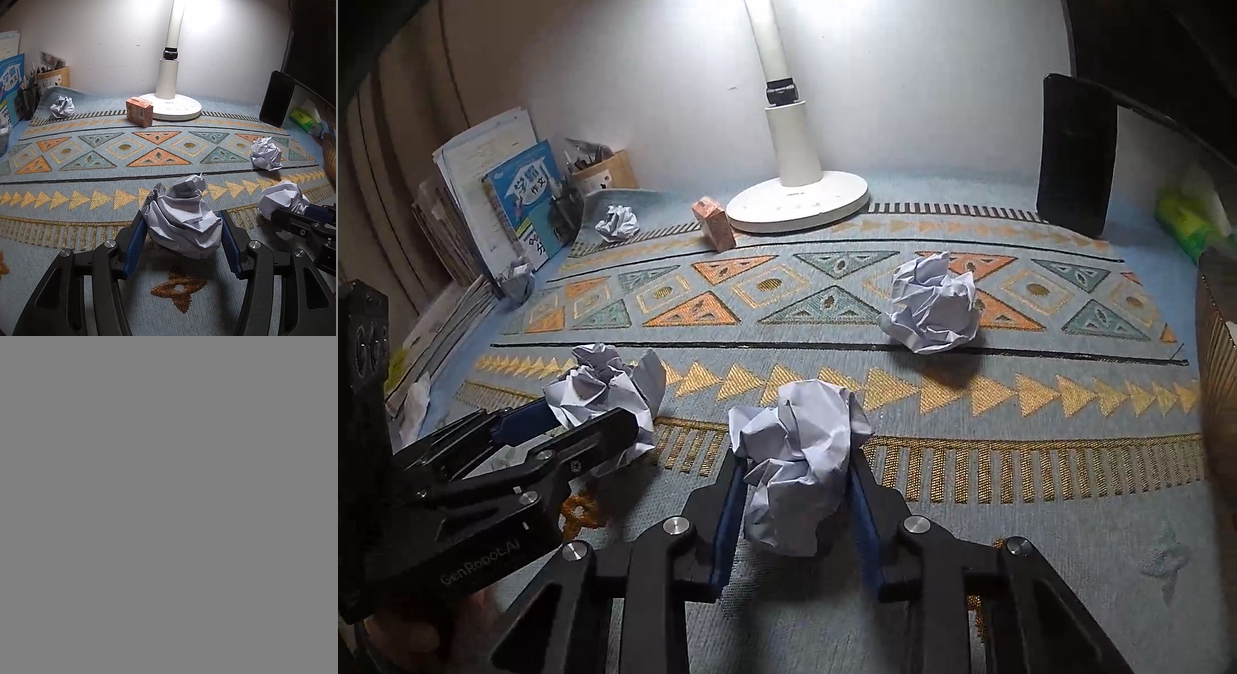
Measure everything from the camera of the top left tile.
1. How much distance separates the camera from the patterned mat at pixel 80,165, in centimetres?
19.0 centimetres
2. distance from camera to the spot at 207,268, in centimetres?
11.0 centimetres
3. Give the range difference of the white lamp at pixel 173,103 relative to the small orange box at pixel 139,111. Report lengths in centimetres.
8.1 centimetres
